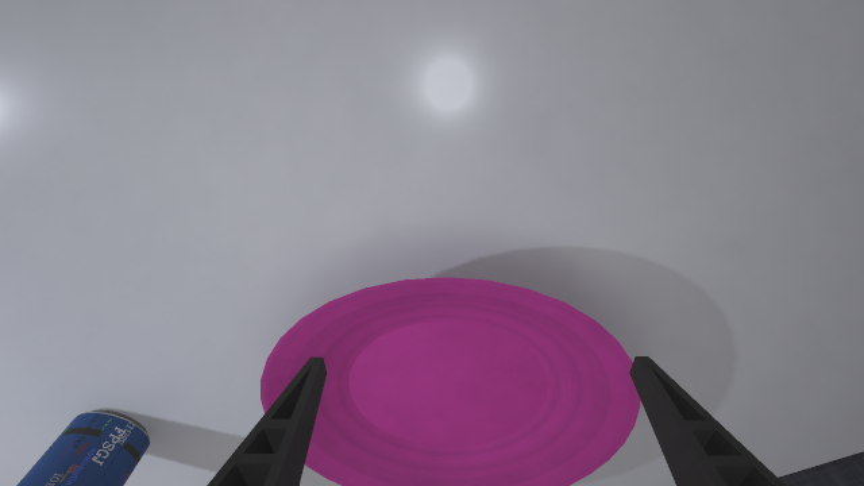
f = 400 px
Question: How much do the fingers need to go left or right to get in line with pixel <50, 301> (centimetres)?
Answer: 23.3 cm left, approximately.

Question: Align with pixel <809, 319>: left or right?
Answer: It's right for pixel <809, 319>.

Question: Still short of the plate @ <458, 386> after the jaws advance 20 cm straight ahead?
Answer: No.

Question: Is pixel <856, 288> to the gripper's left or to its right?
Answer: Going by the photo, right.

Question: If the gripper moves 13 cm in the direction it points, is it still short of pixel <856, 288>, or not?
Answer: No.

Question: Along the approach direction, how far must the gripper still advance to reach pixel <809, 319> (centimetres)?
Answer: 8.0 cm in the pointing direction.

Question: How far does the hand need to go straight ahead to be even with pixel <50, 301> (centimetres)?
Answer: Close to 8.7 cm.

